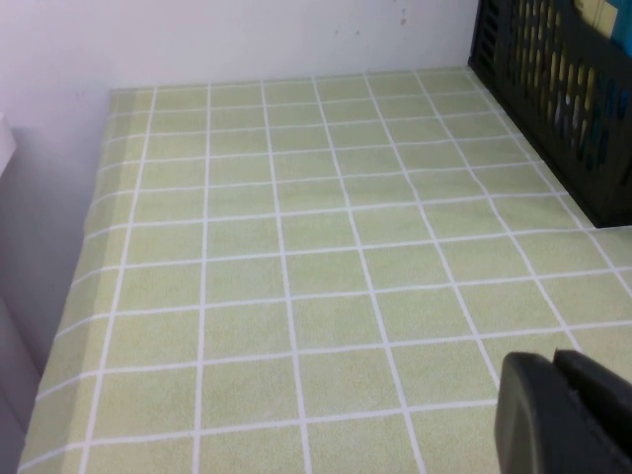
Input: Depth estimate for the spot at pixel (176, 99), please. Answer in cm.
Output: ~52.9 centimetres
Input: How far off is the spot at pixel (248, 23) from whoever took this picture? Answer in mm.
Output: ~527 millimetres
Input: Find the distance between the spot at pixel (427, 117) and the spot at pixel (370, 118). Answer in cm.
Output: ~4.8 centimetres
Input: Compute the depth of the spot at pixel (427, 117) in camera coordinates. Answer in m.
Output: ~0.508 metres
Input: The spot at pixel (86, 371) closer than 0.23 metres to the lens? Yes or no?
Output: no
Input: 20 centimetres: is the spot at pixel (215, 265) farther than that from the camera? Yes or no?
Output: yes
